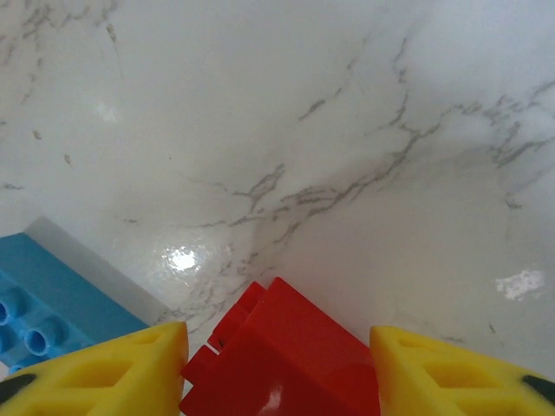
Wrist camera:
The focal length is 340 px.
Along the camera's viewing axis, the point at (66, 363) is 6.8 centimeters out.
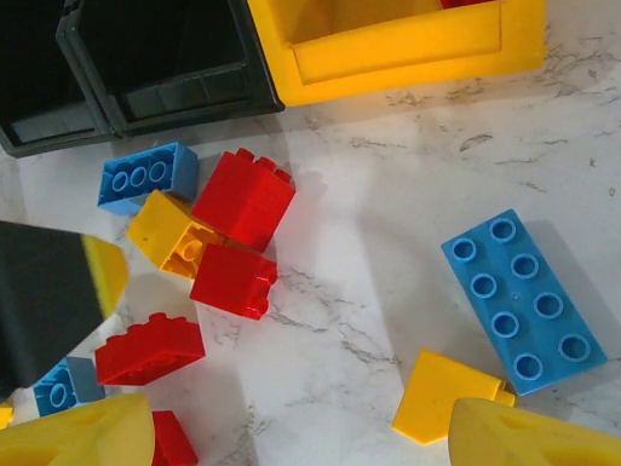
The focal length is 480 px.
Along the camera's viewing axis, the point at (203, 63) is 32.0 centimeters out.
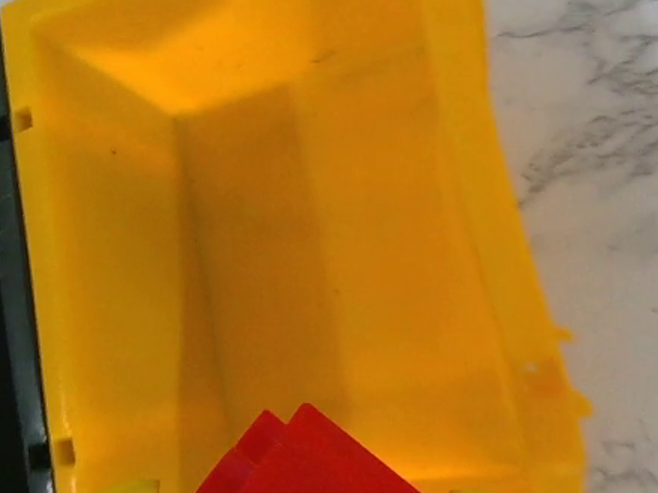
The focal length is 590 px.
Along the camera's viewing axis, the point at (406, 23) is 19.7 centimeters out.
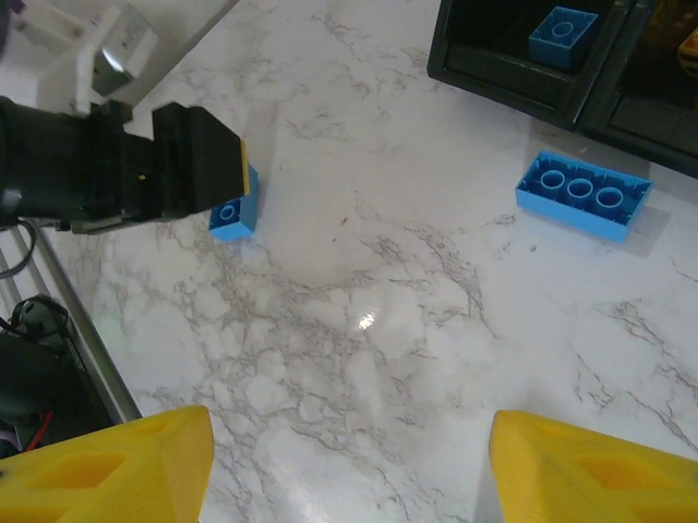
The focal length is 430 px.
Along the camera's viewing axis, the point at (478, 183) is 29.6 centimeters out.
